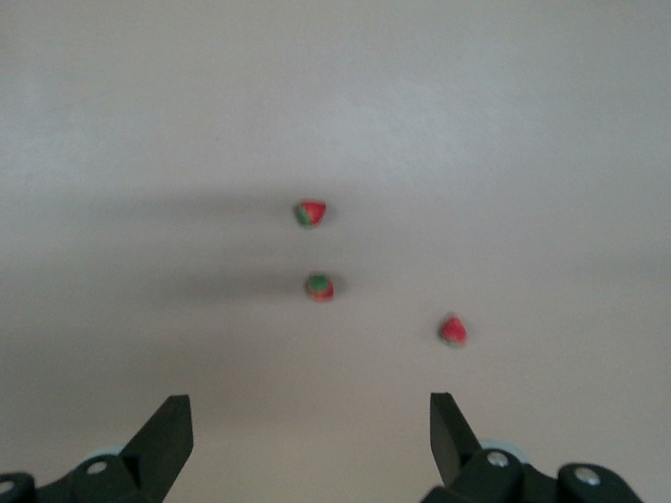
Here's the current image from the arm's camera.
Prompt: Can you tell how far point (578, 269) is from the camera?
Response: approximately 52.2 centimeters

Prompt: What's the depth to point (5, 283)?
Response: approximately 52.8 centimeters

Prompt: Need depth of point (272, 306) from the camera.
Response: approximately 53.3 centimeters

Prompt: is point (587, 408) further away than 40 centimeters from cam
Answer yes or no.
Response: yes

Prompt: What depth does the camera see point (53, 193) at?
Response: approximately 50.3 centimeters

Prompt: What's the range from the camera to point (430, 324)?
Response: approximately 53.9 centimeters

